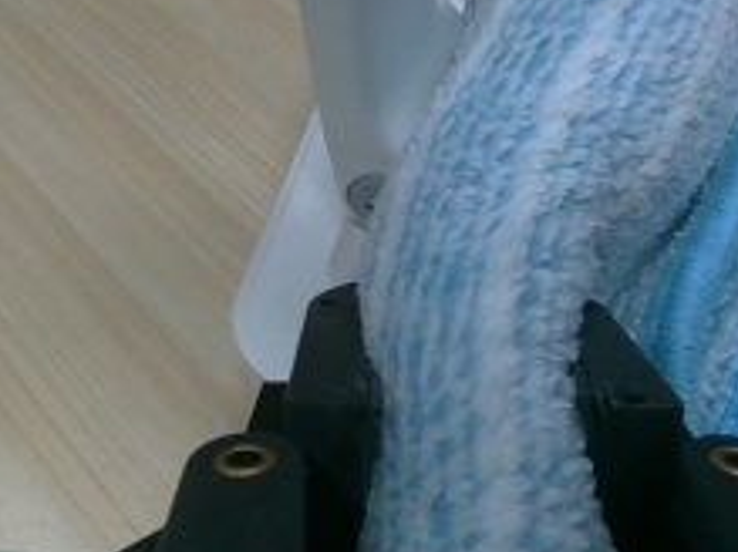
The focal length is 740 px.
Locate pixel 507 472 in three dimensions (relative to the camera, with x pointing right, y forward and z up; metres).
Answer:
(0.013, 0.068, -0.018)

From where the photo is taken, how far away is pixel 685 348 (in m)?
0.101

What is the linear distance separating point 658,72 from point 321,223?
8.5 cm

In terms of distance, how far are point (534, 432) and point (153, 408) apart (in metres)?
0.090

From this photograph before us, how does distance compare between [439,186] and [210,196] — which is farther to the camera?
[210,196]

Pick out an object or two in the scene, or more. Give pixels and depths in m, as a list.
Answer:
- folded blue-and-white cloth [550,230]: 0.081 m

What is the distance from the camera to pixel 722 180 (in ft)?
0.370

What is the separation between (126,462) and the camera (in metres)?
0.133

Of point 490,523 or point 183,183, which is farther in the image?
point 183,183

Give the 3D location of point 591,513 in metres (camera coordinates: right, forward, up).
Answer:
(0.021, 0.068, -0.023)

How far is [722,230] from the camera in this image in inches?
4.29

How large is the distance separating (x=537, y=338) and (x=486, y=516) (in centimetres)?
1.9

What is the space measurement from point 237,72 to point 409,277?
12.8cm

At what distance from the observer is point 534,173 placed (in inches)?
3.23

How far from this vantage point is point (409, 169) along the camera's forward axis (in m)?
0.088

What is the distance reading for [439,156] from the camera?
0.086 m

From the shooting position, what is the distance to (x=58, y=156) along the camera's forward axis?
0.578 feet

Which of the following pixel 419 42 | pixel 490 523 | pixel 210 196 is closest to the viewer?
pixel 490 523
